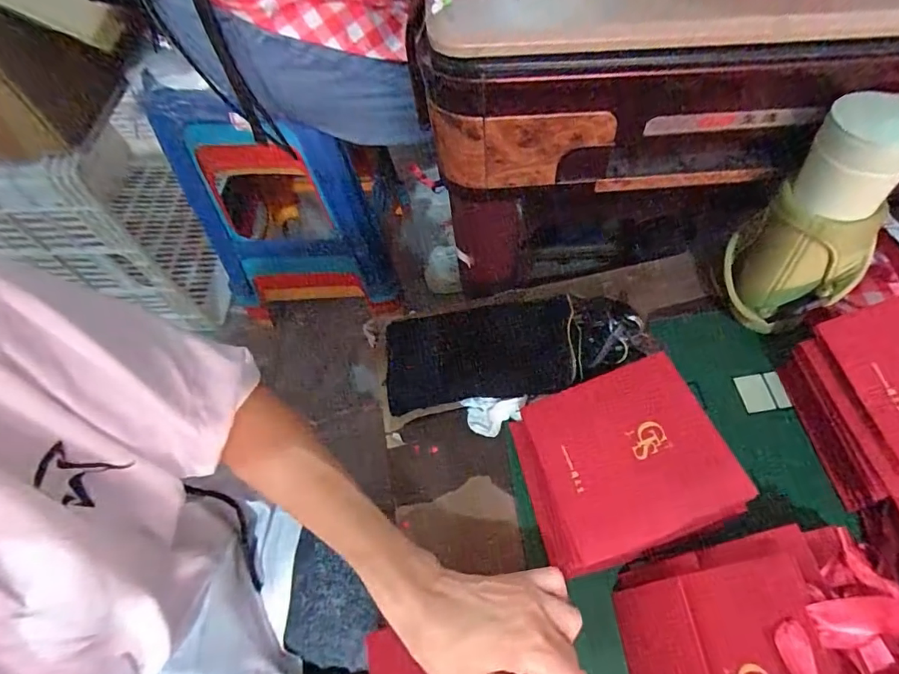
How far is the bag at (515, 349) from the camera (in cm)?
48.6
